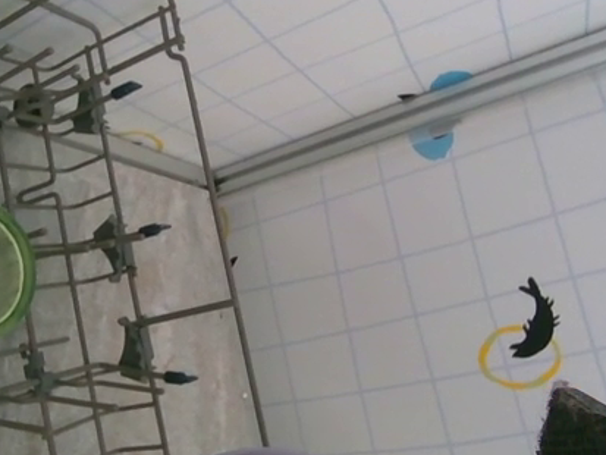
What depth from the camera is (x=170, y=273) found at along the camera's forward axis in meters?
0.591

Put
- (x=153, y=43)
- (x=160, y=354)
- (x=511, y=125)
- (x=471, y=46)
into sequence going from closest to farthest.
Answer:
(x=153, y=43), (x=160, y=354), (x=471, y=46), (x=511, y=125)

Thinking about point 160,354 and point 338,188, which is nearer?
point 160,354

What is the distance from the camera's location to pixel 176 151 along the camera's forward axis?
67.9 cm

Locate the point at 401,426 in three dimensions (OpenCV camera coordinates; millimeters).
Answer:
(110, 225, 662)

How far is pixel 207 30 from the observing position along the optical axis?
0.457 meters

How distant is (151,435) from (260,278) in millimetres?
288

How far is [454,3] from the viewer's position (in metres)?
0.500

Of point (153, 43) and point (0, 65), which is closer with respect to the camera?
point (0, 65)

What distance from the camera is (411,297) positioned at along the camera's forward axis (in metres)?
0.675

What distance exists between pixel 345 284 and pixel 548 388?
0.798ft

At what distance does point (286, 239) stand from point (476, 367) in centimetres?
27.0

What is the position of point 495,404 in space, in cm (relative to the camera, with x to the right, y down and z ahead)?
(20.3, 18.8, 62.7)

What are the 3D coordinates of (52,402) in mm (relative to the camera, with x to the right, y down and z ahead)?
(-183, 128, 405)

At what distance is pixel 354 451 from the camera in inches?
26.70

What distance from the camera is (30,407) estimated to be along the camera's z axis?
0.391 meters

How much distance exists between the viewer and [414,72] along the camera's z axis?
0.611 metres

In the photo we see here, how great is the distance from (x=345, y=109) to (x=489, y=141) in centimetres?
16.5

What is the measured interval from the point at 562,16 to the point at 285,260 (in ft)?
1.328

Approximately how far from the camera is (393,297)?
2.242 feet

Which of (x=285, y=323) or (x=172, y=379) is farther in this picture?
(x=285, y=323)

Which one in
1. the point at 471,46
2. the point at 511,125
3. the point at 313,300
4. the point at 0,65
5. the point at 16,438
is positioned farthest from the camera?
the point at 313,300

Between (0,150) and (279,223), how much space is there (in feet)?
1.360
